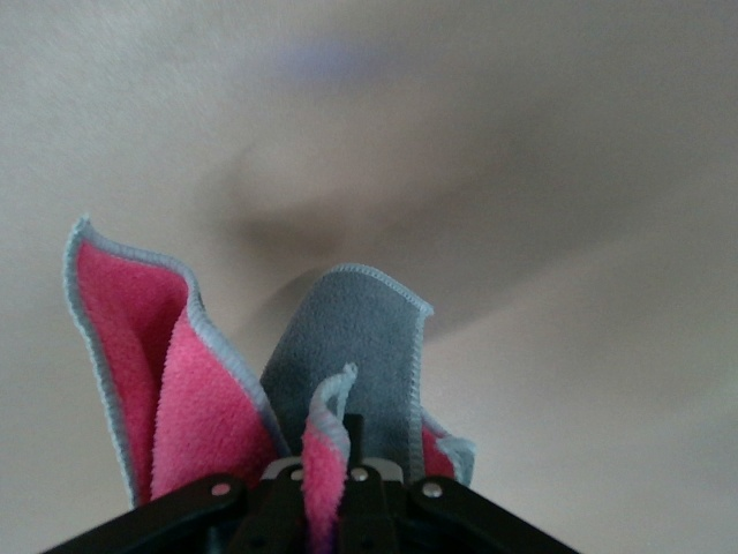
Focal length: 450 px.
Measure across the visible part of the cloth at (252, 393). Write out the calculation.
Real size: about 11.9 cm
Endpoints: (93, 366), (439, 425)
Size in pixels = sqrt((439 - 93)^2 + (425 - 366)^2) = 351 px
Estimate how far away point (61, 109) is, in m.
0.189
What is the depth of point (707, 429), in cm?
34.0
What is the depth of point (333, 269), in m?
0.204
